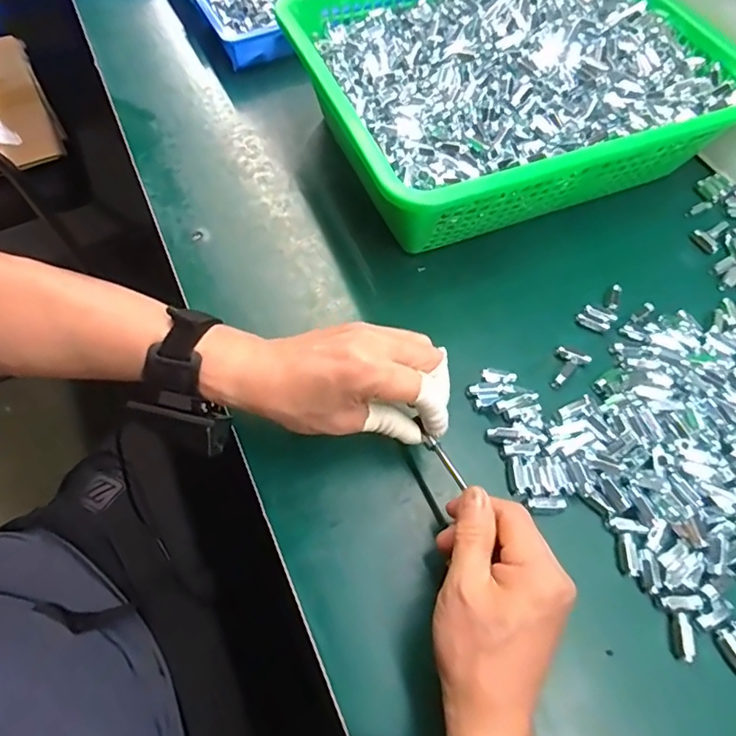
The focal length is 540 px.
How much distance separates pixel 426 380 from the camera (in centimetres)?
34.9

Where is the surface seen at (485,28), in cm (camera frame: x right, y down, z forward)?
(11.4, -33.0, 50.8)

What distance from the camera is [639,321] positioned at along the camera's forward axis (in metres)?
0.48

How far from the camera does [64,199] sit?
97.3 cm

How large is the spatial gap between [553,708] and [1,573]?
1.417 feet

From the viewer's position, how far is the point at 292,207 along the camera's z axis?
527 mm

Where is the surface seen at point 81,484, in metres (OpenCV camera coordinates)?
(-0.288, 0.116, 0.549)

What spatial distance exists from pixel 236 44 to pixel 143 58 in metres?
0.12

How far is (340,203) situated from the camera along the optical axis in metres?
0.52

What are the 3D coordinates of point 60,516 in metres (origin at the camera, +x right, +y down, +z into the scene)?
(-0.296, 0.142, 0.527)

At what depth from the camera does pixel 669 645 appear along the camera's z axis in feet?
1.20

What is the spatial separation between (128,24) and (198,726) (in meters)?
0.80

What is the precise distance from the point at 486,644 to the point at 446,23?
542 millimetres

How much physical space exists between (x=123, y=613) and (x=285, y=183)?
417 millimetres

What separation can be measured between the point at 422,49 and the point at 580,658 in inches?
20.91

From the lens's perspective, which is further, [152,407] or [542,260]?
[542,260]

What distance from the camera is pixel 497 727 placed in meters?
0.29

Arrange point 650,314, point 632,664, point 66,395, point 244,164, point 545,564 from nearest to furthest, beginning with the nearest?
point 545,564 → point 632,664 → point 650,314 → point 244,164 → point 66,395

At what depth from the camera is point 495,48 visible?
496 millimetres

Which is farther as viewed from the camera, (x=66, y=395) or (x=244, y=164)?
(x=66, y=395)

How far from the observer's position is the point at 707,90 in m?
0.50

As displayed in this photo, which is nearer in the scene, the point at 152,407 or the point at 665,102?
the point at 152,407

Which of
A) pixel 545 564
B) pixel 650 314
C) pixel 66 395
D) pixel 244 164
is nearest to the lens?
pixel 545 564
